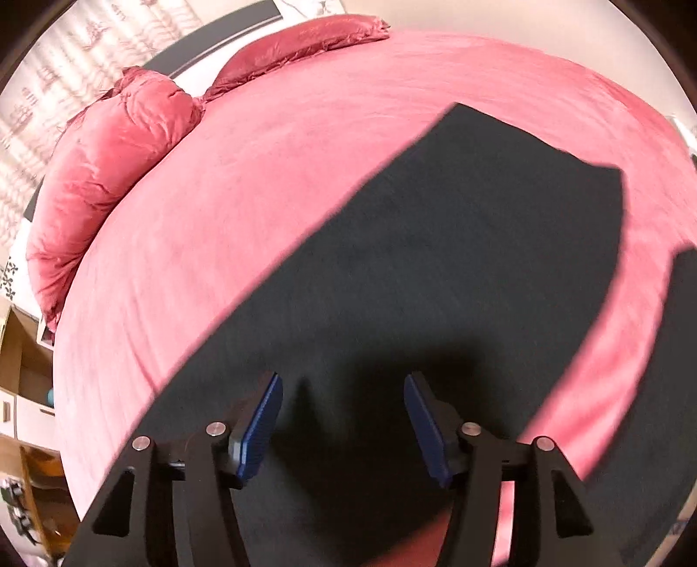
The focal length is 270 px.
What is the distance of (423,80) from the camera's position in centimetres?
36.6

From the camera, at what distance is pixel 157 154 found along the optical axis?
56.2cm

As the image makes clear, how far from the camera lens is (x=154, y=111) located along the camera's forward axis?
489 mm

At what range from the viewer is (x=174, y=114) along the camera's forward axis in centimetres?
52.6
